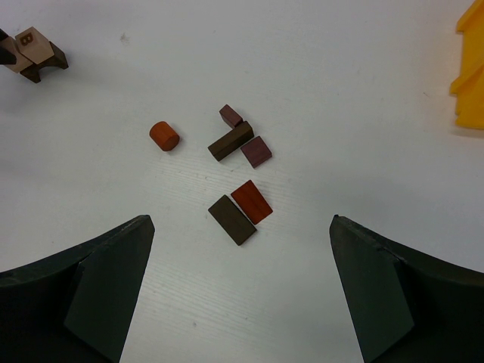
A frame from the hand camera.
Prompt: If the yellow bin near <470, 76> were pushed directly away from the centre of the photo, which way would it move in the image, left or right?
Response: Right.

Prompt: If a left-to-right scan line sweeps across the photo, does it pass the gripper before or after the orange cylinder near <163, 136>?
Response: After.

